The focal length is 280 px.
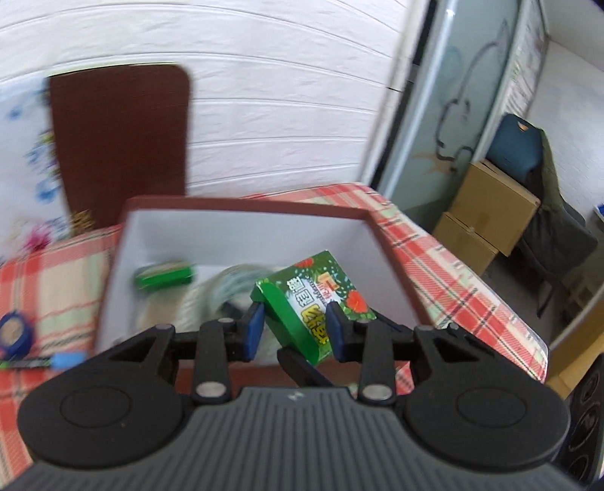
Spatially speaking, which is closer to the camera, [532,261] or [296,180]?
[296,180]

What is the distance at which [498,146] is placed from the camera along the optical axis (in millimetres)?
1115

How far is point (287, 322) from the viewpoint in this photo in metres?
0.138

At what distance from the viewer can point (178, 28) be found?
272mm

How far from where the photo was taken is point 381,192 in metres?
0.810

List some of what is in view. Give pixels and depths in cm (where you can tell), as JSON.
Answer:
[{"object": "pale blurred coil", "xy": [211, 298], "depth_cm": 24.5}, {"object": "blue cap", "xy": [68, 360]}, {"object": "red plaid tablecloth", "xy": [49, 279]}, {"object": "blue tape roll", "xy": [14, 332]}]

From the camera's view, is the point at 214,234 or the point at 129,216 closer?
the point at 129,216

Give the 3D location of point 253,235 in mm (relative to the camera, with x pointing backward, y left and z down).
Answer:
(-315, 45, -8)

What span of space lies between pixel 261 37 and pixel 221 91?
11.0 cm

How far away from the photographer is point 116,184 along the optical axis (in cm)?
33.9

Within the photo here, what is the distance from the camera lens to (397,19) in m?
0.455

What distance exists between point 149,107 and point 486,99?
1.311 meters

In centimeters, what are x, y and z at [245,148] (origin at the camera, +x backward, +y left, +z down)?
(-47.3, 8.5, -16.6)

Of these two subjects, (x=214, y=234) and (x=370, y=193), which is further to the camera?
(x=370, y=193)

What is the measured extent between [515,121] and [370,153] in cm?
106.8

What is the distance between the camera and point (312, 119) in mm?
522

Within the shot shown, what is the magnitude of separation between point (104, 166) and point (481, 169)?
1.288m

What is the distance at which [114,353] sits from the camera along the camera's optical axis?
7.2cm
